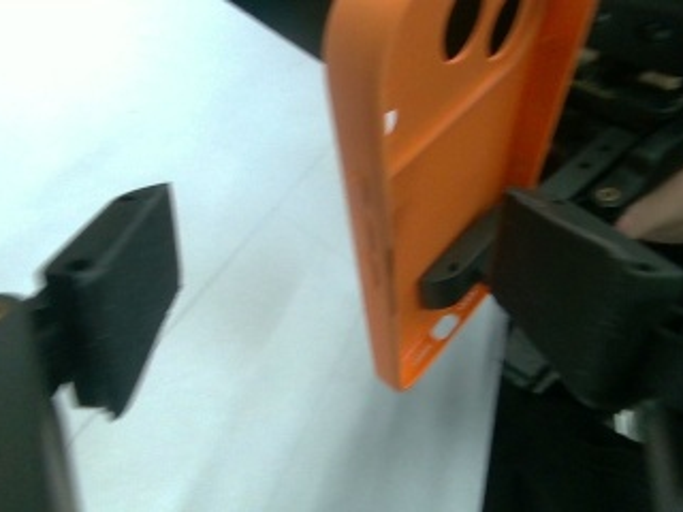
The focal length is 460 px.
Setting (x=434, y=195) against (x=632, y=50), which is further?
(x=632, y=50)

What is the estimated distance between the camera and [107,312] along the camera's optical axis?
7.8cm

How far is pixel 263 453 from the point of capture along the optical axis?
23.1 cm

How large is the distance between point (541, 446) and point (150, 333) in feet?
1.048

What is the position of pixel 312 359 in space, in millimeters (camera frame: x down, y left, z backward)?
(62, 18, -278)

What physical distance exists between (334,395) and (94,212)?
18.1 centimetres

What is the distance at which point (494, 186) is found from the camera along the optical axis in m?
0.166

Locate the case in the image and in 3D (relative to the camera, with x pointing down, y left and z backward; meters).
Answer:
(440, 137), at (-0.031, -0.025, -0.122)

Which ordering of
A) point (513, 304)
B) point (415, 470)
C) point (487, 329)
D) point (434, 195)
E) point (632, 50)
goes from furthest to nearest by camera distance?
point (487, 329) > point (415, 470) > point (632, 50) > point (434, 195) > point (513, 304)

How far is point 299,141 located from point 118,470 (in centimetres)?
29.4

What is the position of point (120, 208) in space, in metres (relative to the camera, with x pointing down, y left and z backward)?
(-0.010, 0.045, -0.091)

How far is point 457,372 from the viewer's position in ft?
1.066

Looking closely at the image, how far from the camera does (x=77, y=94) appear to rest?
1.061ft

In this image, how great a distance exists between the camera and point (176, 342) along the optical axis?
0.245 meters

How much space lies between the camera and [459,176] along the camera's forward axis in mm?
142

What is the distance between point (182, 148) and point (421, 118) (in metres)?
0.268

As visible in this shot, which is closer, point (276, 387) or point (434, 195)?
point (434, 195)

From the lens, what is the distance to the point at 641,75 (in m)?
0.173
